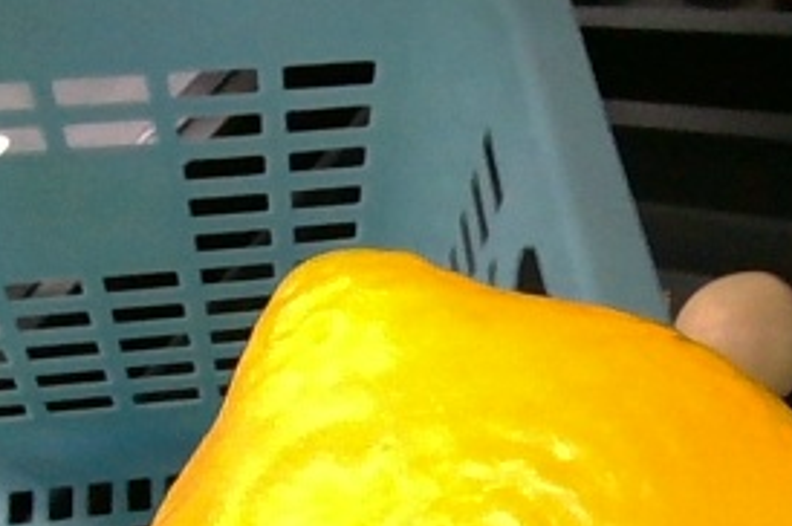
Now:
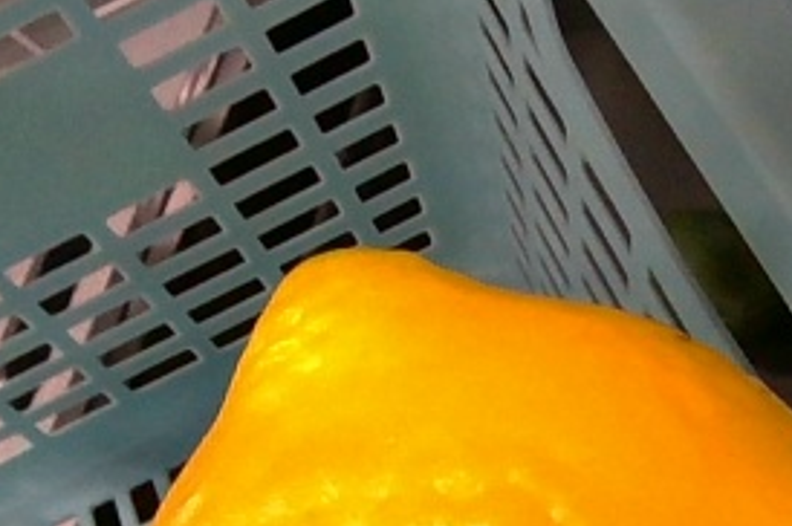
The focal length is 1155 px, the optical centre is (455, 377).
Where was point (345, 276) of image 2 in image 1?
moved
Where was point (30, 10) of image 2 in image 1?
[133, 114]
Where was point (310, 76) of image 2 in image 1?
[302, 231]
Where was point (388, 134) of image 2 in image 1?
hidden
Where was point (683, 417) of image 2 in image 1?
moved
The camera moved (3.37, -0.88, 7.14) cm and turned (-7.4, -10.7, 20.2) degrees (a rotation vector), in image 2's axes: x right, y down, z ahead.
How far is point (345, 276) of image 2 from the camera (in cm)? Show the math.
Same point in image 1: it moved, so can't triangulate
Depth: about 9.1 cm
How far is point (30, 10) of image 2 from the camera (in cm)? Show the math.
Same point in image 1: (133, 114)
Lens distortion: small
Without the rotation = (133, 114) rotated by (7.4, 10.7, -20.2) degrees = (251, 60)
Disparity in x = 251 - 30 = 221 px
Pixels from centre = 251 - 455 = -204 px
Depth = (focal length * move right - pixels from centre * move ahead) / disparity = (1155 * 3.37 - (-204) * 7.14) / 221 = (3892.35 - (-1456.56)) / 221 = 5348.91 / 221 = 24.2 cm
